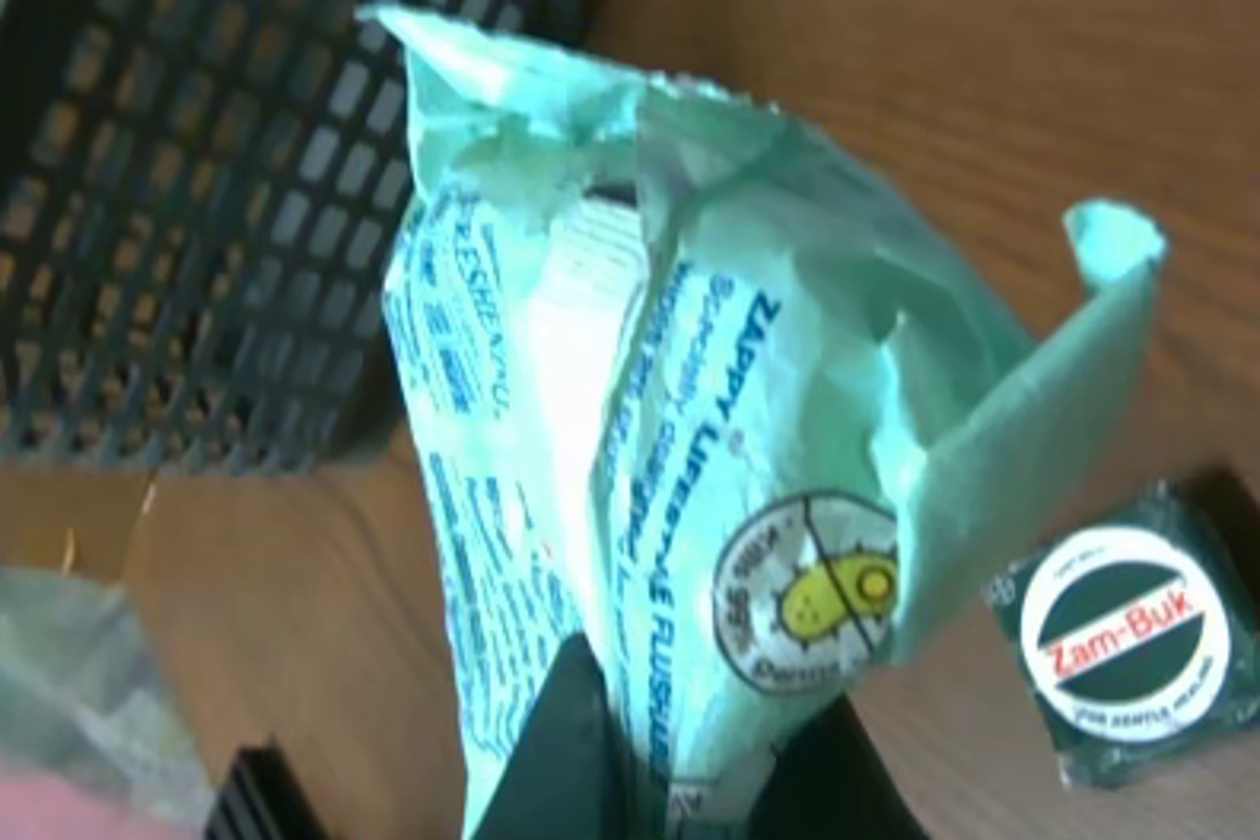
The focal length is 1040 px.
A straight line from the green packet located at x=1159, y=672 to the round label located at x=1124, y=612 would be 17 mm long.
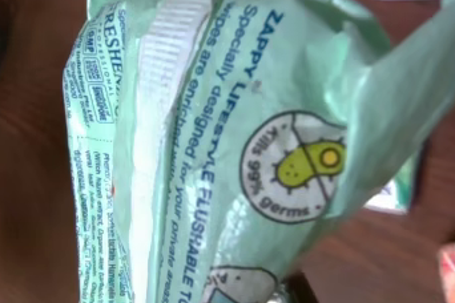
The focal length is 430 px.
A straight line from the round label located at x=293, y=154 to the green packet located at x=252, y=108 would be 9 mm long.
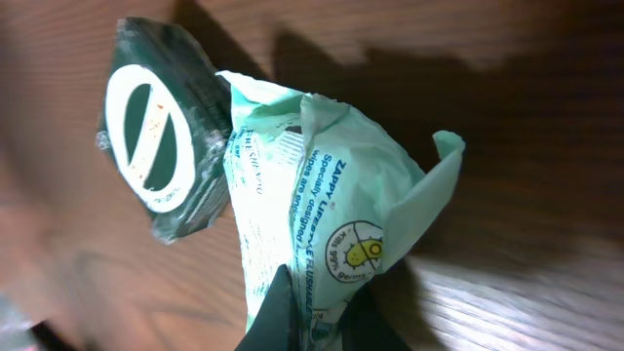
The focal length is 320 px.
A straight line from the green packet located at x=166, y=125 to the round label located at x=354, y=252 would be 79 mm long.
